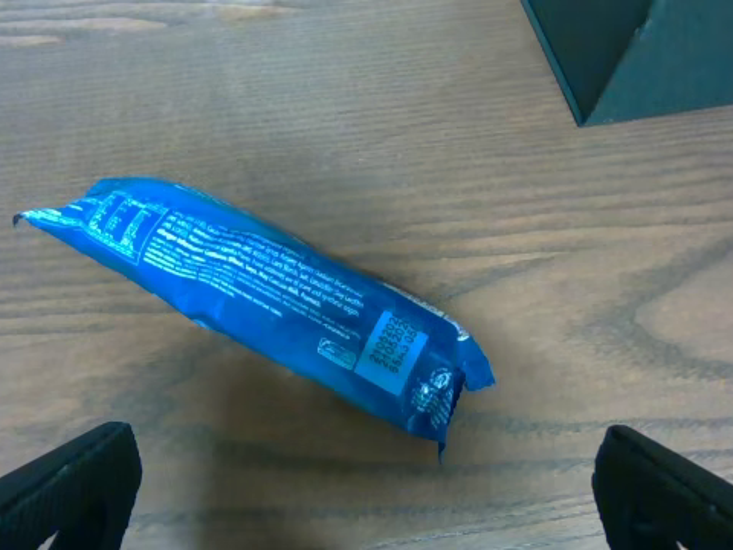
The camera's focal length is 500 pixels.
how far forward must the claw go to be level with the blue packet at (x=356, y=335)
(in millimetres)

69

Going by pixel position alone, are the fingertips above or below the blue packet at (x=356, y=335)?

below

